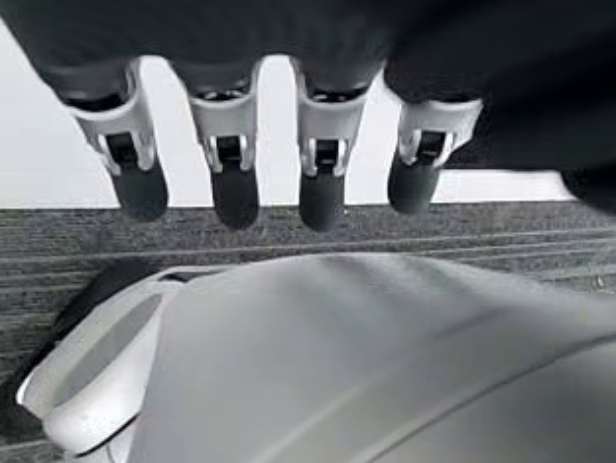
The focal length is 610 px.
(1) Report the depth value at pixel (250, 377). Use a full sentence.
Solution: In this image, the depth of pixel (250, 377) is roughly 10.3 centimetres.
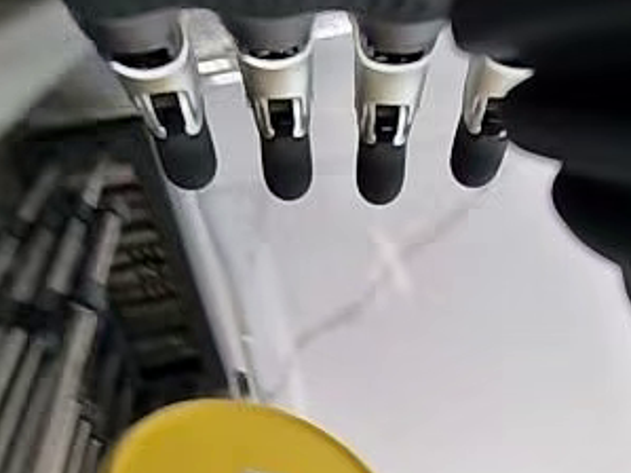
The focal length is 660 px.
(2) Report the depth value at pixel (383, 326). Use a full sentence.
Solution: In this image, the depth of pixel (383, 326) is roughly 69.7 centimetres.
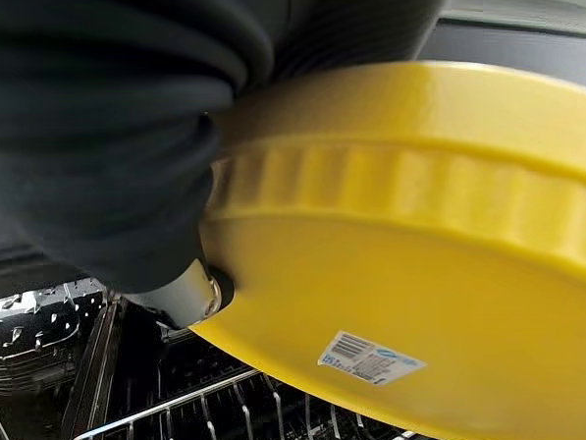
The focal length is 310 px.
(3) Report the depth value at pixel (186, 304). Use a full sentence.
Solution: In this image, the depth of pixel (186, 304) is roughly 9.1 centimetres.
